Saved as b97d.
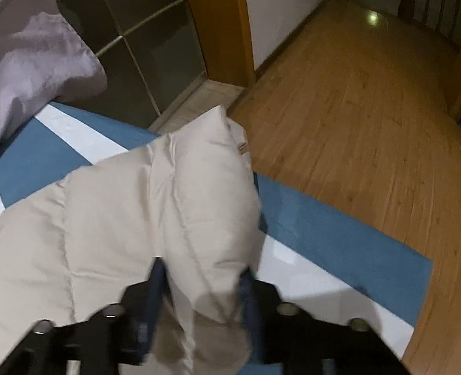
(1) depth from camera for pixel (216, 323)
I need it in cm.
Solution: Around 9.1cm
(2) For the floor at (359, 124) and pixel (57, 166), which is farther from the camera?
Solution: The floor at (359, 124)
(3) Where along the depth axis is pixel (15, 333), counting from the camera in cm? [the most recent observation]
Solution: Around 8.5cm
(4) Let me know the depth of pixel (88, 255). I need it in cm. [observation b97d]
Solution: Around 11.0cm
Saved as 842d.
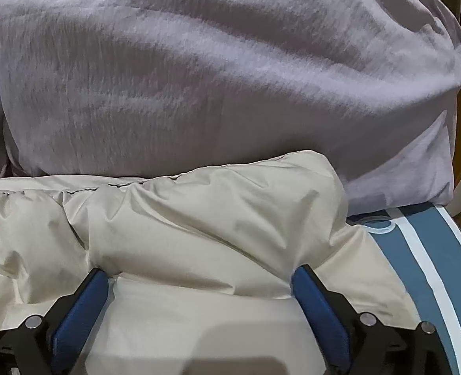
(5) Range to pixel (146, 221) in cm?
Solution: Around 10.4cm
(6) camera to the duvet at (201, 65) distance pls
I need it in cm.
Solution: Around 10.5cm
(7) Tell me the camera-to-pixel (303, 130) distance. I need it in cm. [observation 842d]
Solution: Around 13.9cm
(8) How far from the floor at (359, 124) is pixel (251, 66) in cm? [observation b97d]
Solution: Around 62.7cm
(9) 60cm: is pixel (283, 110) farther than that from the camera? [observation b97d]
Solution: Yes
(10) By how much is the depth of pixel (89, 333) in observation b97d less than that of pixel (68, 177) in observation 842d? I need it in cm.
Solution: 7.6cm
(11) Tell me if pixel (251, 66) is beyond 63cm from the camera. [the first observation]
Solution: Yes
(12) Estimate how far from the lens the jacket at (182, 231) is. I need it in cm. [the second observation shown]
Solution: Around 10.5cm
